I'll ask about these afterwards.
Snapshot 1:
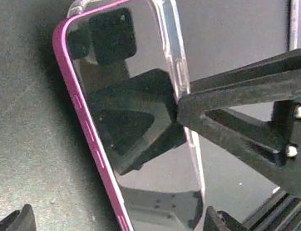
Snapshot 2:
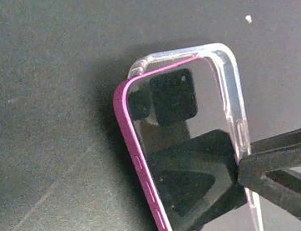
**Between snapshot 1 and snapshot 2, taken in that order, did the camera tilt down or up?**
up

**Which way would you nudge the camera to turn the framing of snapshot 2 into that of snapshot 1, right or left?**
right

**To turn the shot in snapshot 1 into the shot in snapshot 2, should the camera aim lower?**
no

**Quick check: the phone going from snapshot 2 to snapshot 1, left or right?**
left

